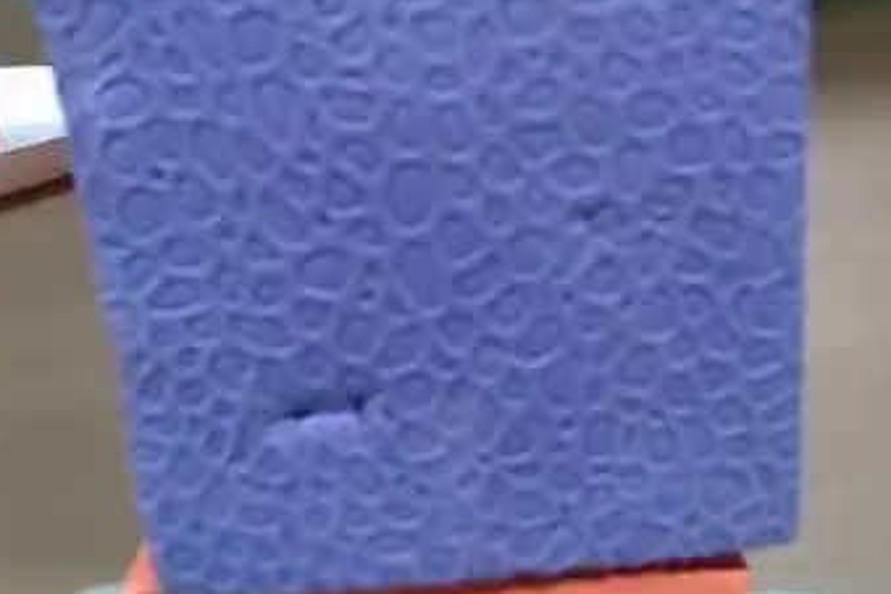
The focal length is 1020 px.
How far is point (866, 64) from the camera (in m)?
0.59
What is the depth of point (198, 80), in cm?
7.8
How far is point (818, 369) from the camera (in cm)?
26.1
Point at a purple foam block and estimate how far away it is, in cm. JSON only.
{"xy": [442, 159], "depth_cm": 8.1}
